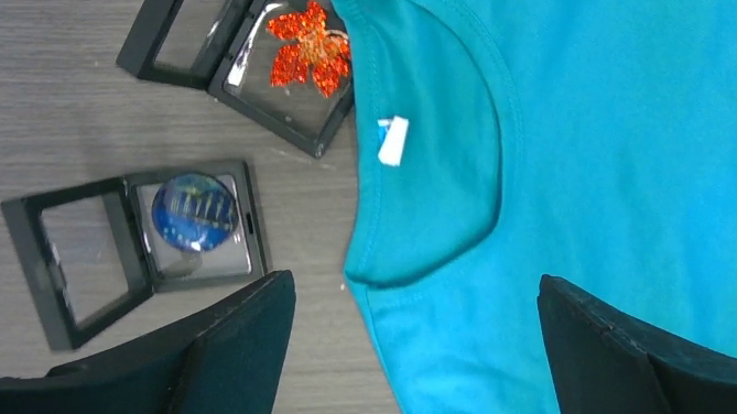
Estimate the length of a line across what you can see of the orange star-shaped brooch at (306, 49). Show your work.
Real size: about 3.6 cm
Endpoints: (278, 51), (349, 47)
Size in pixels = sqrt((349 - 278)^2 + (51 - 47)^2) = 71 px
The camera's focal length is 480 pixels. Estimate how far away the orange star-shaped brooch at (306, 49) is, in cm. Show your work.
Depth = focal length * real size / size in pixels = 480 * 3.6 / 71 = 24.3 cm
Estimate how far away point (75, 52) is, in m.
0.250
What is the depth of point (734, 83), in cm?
26.7
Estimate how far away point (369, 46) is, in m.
0.245
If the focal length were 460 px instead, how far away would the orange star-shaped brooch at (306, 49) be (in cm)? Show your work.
Depth = focal length * real size / size in pixels = 460 * 3.6 / 71 = 23.3 cm
